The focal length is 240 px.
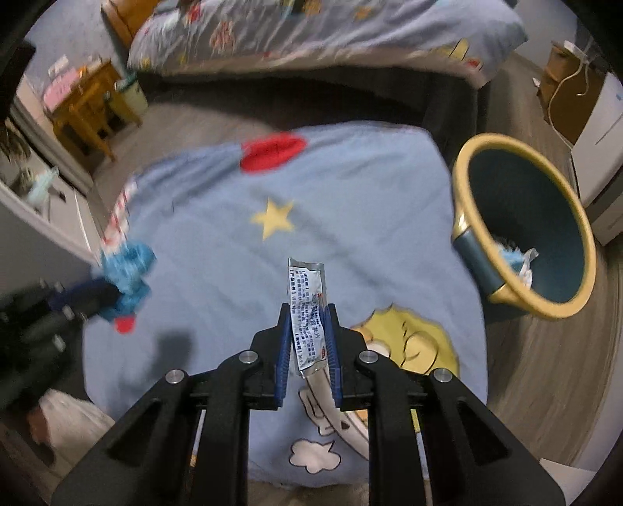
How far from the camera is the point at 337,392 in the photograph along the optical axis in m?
0.07

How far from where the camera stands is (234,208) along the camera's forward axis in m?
0.27

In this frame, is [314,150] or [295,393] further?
[314,150]

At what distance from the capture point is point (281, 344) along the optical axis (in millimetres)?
88

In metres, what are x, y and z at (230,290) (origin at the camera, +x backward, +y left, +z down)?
(-0.232, 0.079, 0.036)

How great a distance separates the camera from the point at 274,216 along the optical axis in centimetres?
26.0

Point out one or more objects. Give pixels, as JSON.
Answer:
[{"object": "silver printed sachet wrapper", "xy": [305, 308]}]

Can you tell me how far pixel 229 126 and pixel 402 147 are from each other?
68.1 centimetres

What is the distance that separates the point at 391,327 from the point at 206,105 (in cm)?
109.6

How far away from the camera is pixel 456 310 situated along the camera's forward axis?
186mm

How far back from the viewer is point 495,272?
0.559ft

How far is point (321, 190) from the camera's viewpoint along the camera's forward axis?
0.26 m

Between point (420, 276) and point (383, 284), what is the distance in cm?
3.7

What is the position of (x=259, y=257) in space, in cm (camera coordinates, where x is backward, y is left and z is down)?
(-24.3, 5.0, 0.3)

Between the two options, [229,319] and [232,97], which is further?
[232,97]

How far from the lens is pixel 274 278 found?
231 millimetres

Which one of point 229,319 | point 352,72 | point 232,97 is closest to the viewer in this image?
point 229,319

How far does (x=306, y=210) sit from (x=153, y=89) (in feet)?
5.77
